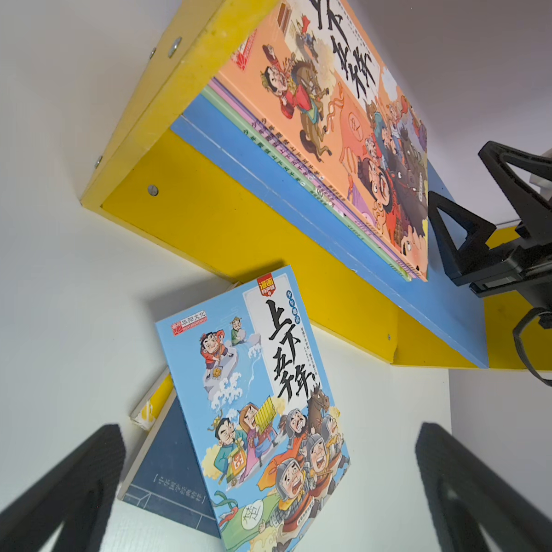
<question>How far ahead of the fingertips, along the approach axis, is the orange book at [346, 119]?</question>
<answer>I'd say 17.0 cm.</answer>
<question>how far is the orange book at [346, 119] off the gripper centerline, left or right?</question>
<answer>Around 5.4 cm right.</answer>
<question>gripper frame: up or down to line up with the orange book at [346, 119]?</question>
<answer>Move up.</answer>
